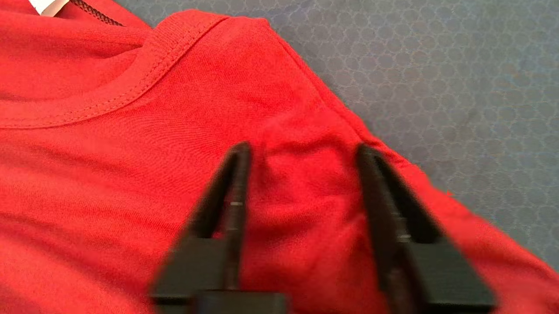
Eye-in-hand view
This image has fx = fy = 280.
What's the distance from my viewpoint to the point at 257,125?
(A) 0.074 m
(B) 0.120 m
B
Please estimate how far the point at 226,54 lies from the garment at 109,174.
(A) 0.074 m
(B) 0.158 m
A
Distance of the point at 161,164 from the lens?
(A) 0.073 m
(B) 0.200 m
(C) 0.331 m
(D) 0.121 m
D
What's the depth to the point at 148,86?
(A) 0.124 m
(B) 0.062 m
A
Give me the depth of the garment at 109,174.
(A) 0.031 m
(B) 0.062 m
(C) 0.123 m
C
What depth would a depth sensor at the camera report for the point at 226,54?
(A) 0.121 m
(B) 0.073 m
A
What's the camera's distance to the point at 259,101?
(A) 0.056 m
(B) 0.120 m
B
